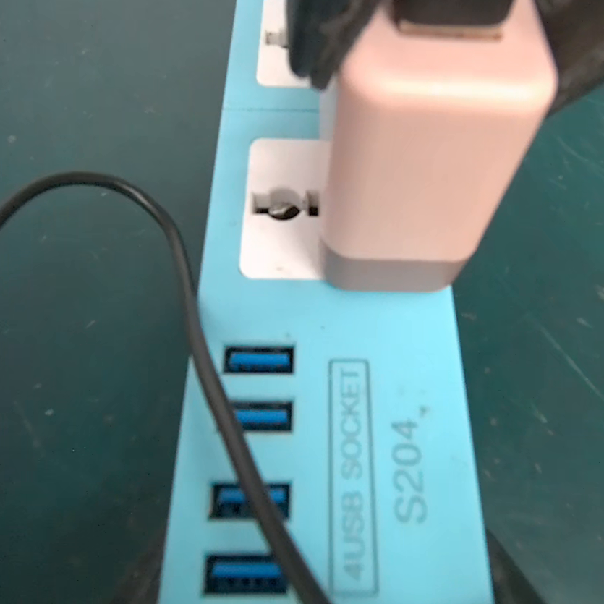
the light-blue rectangular power strip at [364, 456] depth estimate (m): 0.076
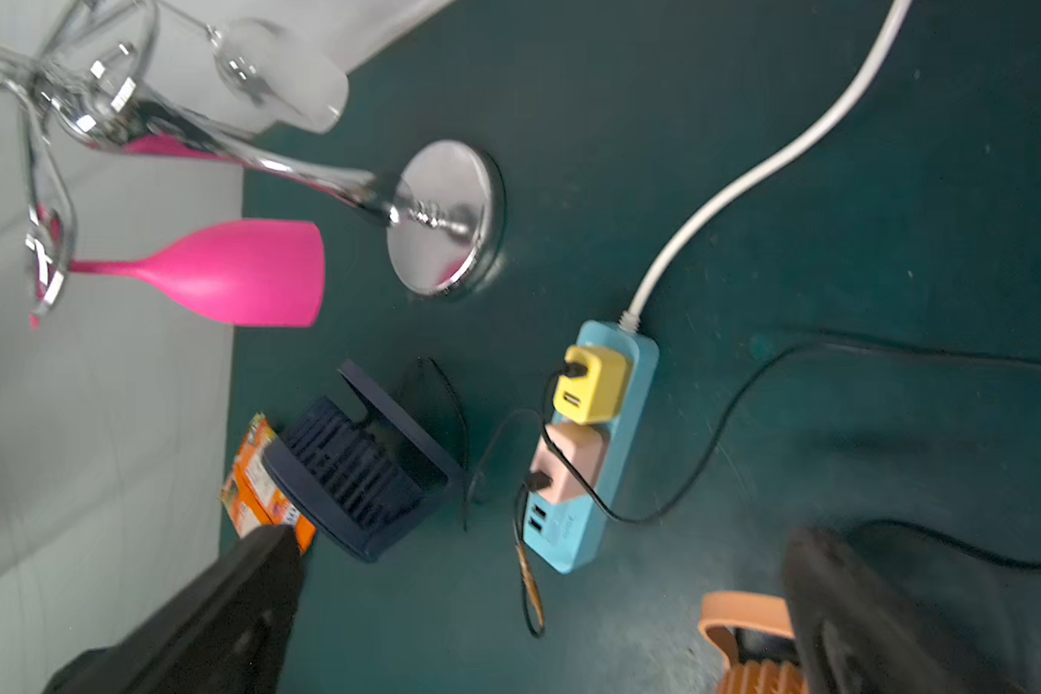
the yellow adapter at [587, 396] depth estimate (m): 0.318
